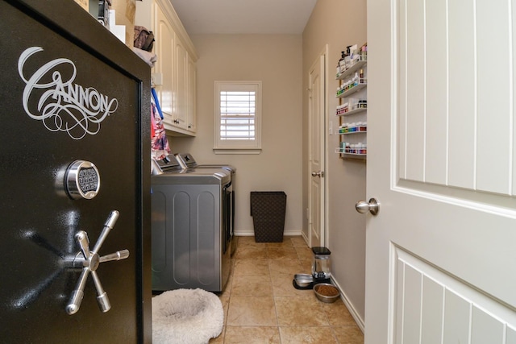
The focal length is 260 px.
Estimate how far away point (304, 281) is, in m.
2.270
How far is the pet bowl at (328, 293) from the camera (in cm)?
206.4
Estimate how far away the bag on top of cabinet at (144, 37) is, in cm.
168.9
